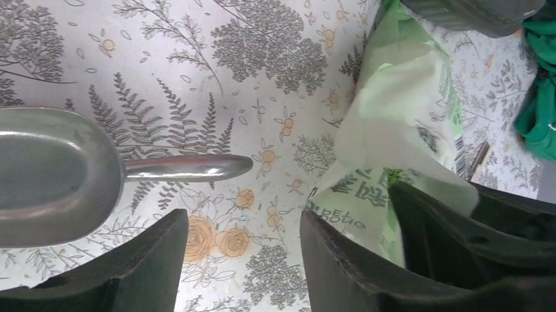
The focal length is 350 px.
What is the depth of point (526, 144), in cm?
54.4
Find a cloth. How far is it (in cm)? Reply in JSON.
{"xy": [553, 121], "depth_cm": 52.9}
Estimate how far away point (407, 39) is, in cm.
31.8
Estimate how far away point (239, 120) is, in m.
0.29
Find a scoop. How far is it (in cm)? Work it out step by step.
Location: (17, 173)
Edge pixels: (78, 114), (78, 238)
Size in the image = 238 - 114 = 124 px
True size ~ 8.2 cm
Distance from the camera = focal length * true size / size in the image = 350 * 8.2 / 124 = 23.1 cm
